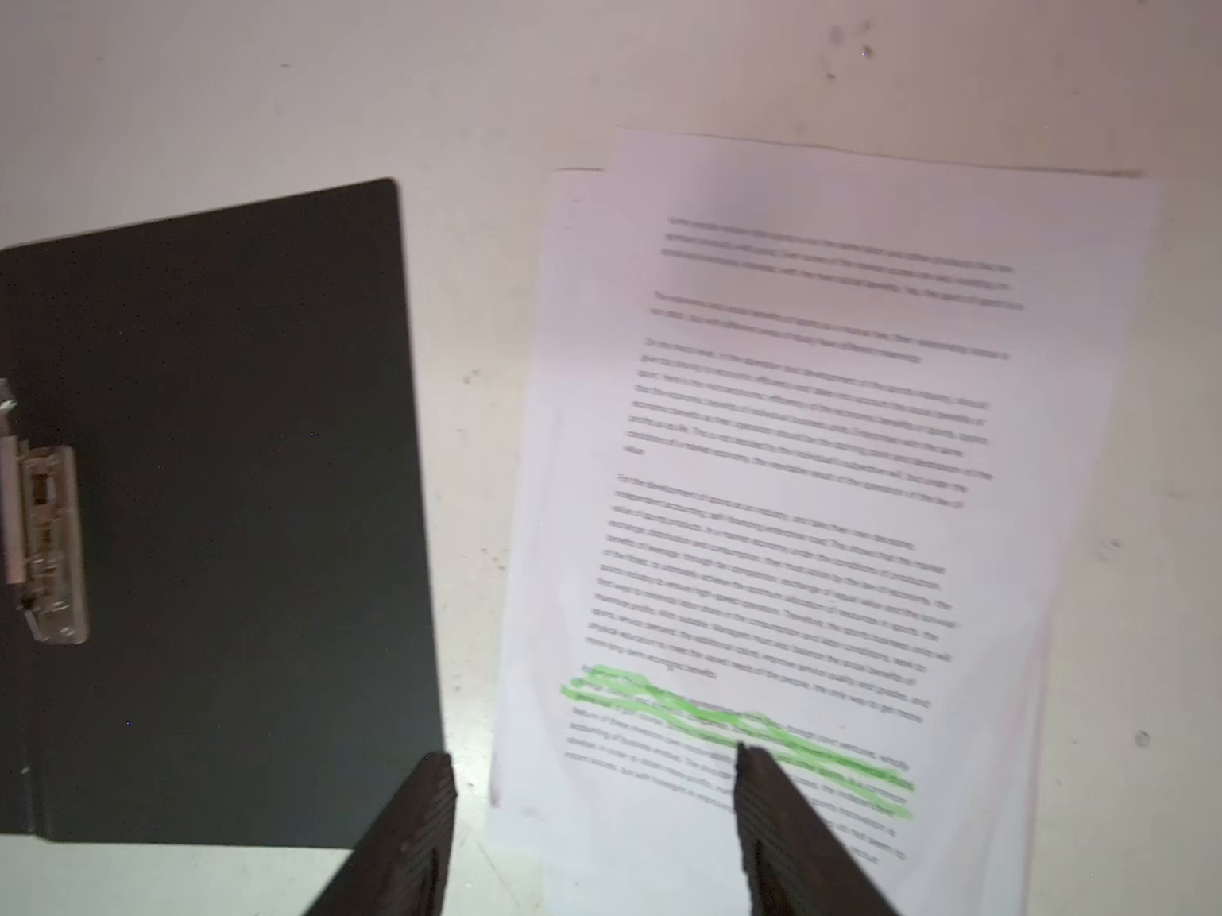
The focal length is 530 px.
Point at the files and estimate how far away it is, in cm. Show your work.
Location: (802, 496)
Edge pixels: (514, 519), (1061, 576)
Apparent span = sqrt((1061 - 514)**2 + (576 - 519)**2) = 550 px
True span ~ 22.6 cm
Distance from the camera = focal length * true span / apparent span = 530 * 22.6 / 550 = 21.8 cm
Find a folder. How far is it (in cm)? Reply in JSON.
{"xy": [223, 496], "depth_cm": 27.5}
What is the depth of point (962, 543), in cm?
21.7
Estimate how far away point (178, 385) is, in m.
0.28
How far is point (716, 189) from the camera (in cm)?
23.2
